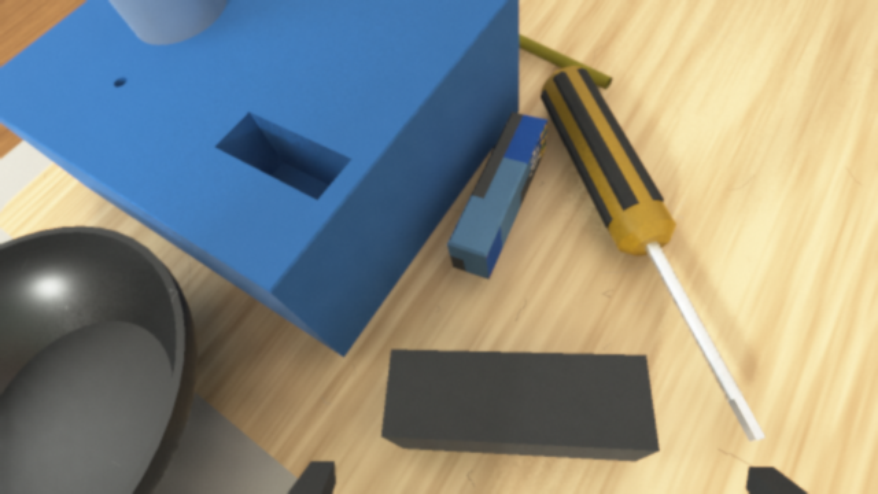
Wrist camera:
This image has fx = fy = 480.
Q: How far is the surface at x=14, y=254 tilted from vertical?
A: Approximately 10°.
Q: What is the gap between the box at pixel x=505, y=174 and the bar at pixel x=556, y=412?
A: Approximately 3.0 cm.
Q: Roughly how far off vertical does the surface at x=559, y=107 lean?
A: Approximately 38°.
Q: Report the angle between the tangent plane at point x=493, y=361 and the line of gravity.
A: Approximately 90°.
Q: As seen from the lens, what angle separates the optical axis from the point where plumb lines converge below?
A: Approximately 30°.
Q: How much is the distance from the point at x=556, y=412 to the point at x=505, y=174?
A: Approximately 7.5 cm.
